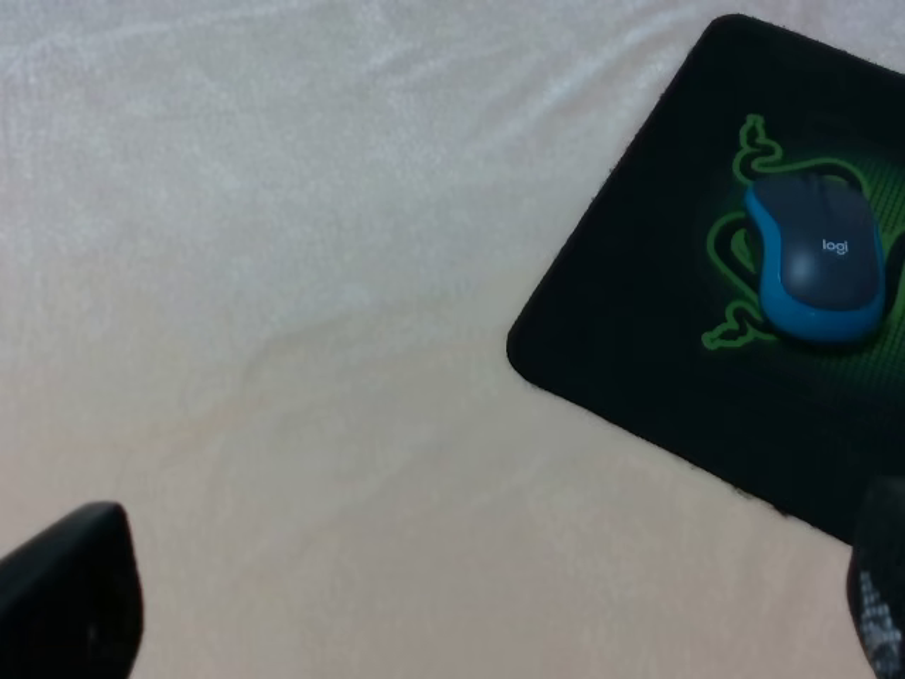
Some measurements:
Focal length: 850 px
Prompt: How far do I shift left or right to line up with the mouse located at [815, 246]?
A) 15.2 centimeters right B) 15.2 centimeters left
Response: A

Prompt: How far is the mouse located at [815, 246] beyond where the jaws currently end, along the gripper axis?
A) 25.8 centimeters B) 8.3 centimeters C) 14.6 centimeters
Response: A

